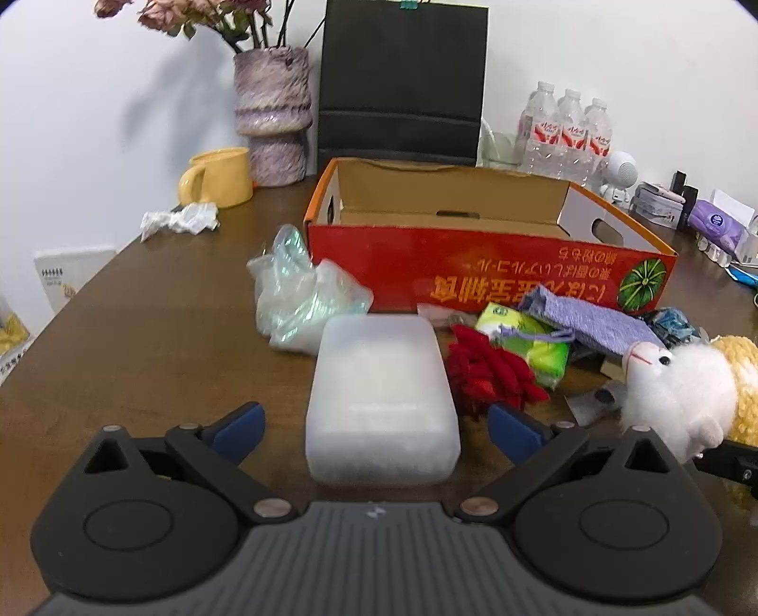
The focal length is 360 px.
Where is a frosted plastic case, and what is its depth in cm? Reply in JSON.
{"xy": [382, 398], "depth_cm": 14.7}
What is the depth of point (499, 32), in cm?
46.6
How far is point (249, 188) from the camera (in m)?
0.49
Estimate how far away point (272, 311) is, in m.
0.20
